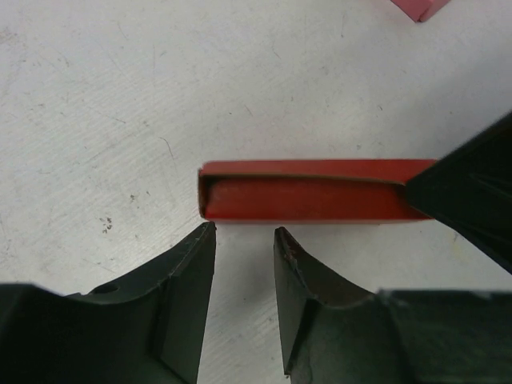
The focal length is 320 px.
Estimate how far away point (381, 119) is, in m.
0.250
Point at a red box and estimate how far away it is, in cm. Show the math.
Location: (267, 190)
Edge pixels: (316, 160), (316, 221)
Apparent size = 221 - 160 = 61 px
Real size ≈ 3.2 cm
Depth = focal length * real size / apparent size = 320 * 3.2 / 61 = 16.8 cm
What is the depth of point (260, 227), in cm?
23.3
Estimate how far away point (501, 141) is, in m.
0.099
